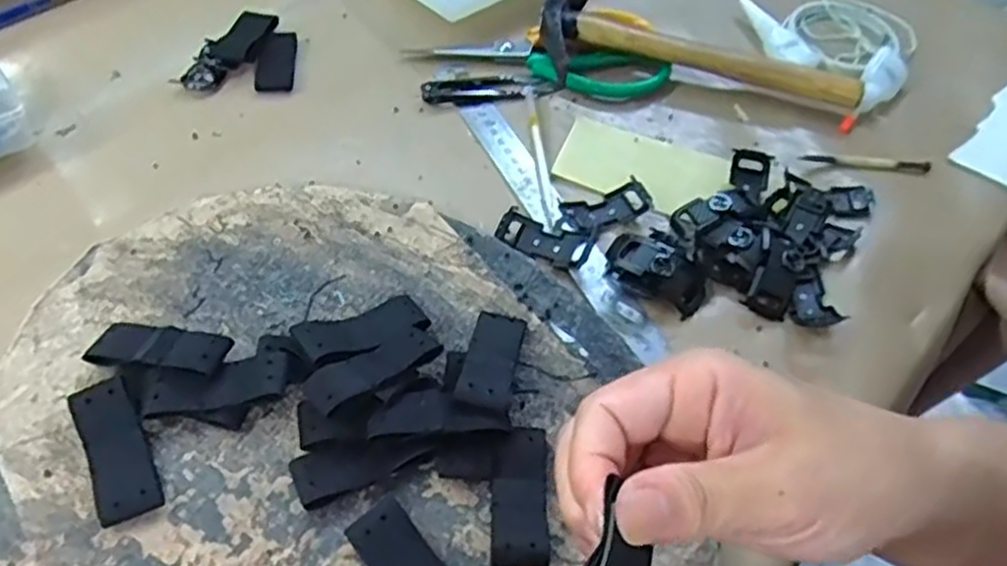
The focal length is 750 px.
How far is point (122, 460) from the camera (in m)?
0.330
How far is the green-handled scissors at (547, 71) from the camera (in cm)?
54.1
